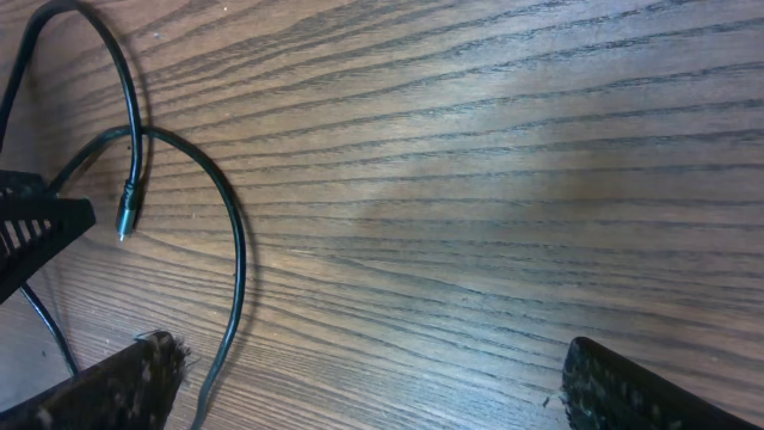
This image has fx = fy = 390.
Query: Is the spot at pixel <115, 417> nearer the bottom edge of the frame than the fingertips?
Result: Yes.
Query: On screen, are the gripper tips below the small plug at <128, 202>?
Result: Yes.
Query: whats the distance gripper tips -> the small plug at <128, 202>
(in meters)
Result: About 0.193 m.
